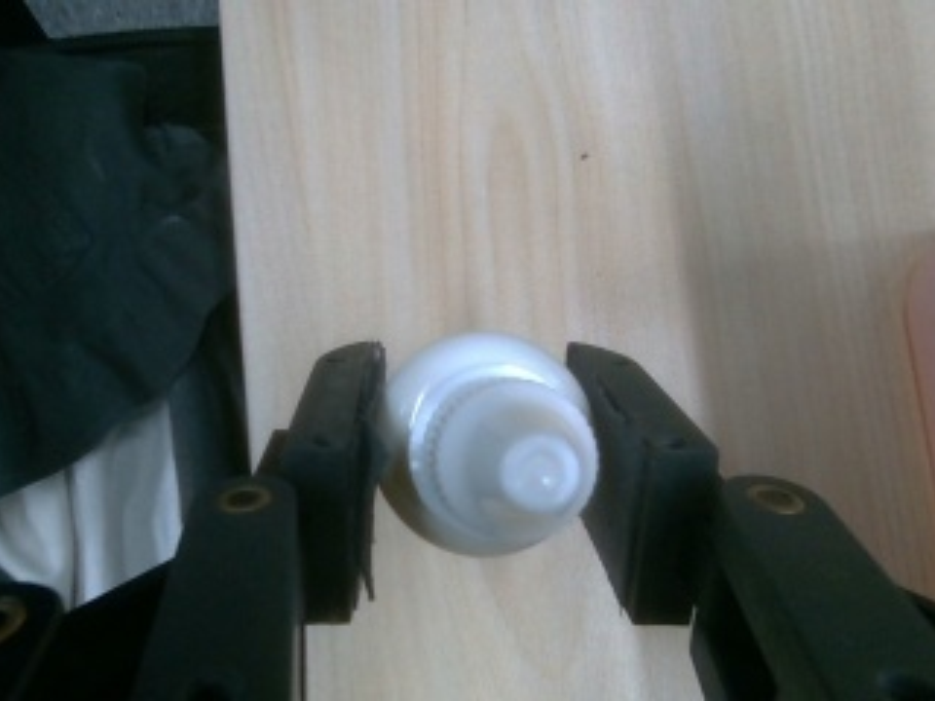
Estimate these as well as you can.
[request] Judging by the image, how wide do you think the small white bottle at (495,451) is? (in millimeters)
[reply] 27 mm.
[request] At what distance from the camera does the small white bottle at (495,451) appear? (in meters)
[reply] 0.074 m.
